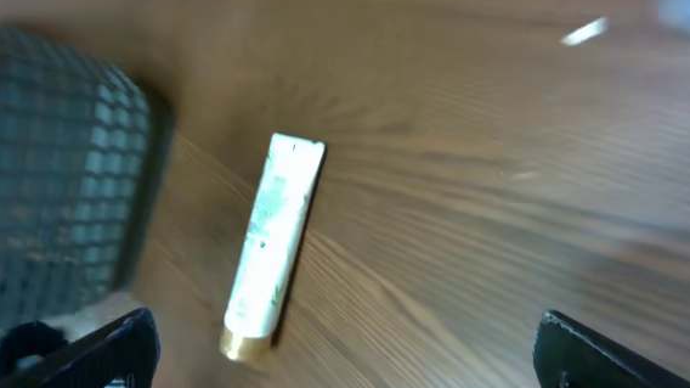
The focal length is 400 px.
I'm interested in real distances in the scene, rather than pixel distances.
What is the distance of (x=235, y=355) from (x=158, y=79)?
0.451 meters

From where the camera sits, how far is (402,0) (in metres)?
0.314

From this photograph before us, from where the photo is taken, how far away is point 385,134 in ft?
1.044

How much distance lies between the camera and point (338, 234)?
34.6cm

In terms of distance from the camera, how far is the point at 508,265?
0.821ft

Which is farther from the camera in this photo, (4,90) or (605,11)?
(4,90)

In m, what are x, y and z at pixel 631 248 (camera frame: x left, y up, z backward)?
(-0.152, -0.029, -0.209)

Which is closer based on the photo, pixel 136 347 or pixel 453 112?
pixel 136 347

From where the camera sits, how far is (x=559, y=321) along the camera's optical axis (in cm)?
8.5

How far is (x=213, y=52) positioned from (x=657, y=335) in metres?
0.514

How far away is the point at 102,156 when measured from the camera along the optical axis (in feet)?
1.655

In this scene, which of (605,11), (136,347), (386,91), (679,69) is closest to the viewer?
(136,347)

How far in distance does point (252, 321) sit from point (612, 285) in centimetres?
28.1

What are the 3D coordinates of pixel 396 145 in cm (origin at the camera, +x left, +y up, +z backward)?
(-4.1, 3.8, -31.0)

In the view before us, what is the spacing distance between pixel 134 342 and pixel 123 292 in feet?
2.193

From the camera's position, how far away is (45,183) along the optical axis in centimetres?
46.8

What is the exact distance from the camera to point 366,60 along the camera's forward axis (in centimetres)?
33.6

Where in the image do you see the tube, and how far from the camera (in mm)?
(271,247), 359 mm
